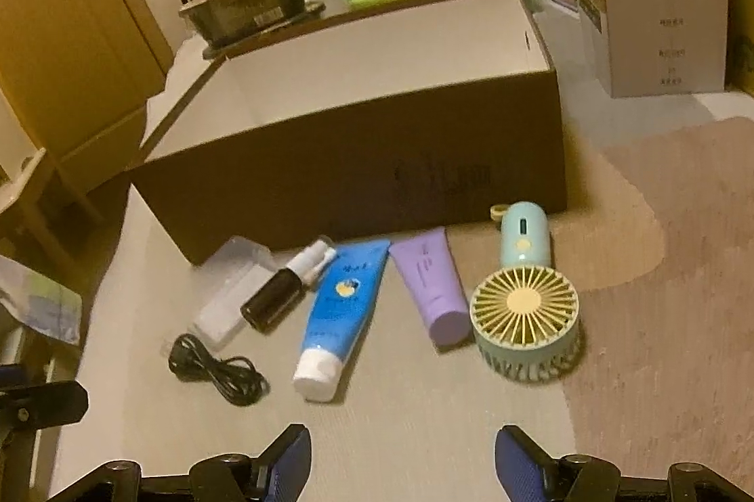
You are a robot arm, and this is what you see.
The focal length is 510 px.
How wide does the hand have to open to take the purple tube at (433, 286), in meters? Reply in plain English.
To fit around the purple tube at (433, 286), the fingers should spread 0.032 m.
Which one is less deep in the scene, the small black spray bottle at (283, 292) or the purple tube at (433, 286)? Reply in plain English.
Of the small black spray bottle at (283, 292) and the purple tube at (433, 286), the lower depth value goes to the purple tube.
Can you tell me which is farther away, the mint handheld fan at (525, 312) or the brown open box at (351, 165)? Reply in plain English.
Comparing the brown open box at (351, 165) and the mint handheld fan at (525, 312), the more distant object is the brown open box.
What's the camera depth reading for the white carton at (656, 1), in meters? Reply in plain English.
The white carton at (656, 1) lies at roughly 0.362 m from the camera.
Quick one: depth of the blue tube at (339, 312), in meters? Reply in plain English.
The range from the camera to the blue tube at (339, 312) is 0.343 m.
